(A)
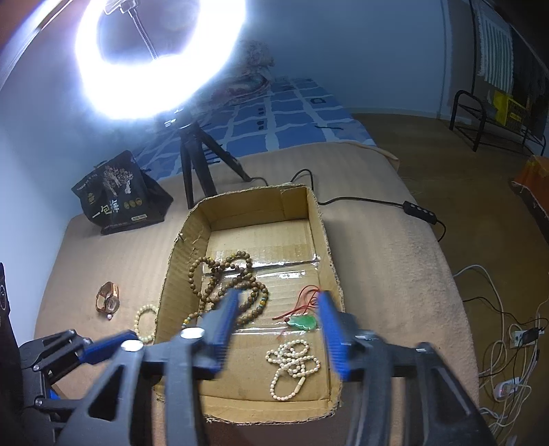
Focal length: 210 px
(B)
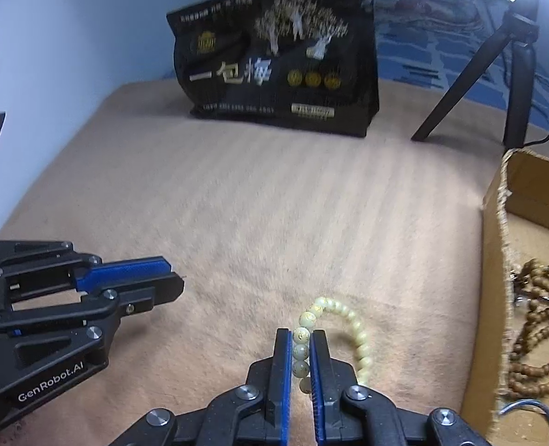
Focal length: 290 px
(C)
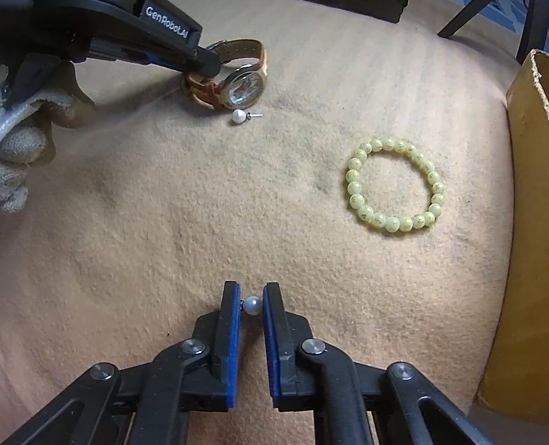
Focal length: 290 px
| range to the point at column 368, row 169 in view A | 14.7 inches |
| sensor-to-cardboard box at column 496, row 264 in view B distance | 4.9 inches |
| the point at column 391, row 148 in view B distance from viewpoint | 10.3 inches |
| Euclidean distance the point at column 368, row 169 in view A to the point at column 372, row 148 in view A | 3.6 inches |
